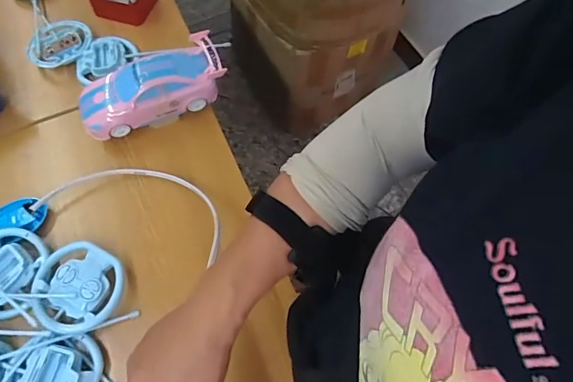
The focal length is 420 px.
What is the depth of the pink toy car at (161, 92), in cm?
58.4
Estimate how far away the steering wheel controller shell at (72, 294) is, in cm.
50.1
